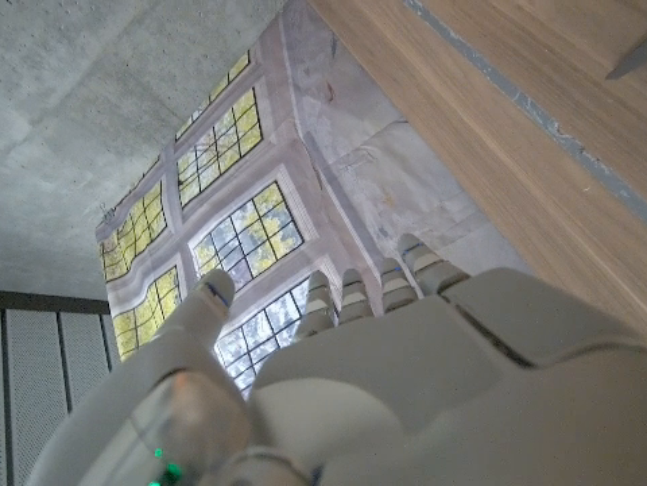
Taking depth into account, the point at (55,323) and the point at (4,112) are 89 centimeters apart.
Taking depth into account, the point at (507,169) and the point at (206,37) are 88 centimeters apart.
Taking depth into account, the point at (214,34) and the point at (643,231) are 101 centimeters apart.
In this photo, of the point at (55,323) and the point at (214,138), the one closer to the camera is the point at (214,138).
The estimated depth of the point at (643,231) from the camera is 25 centimeters.
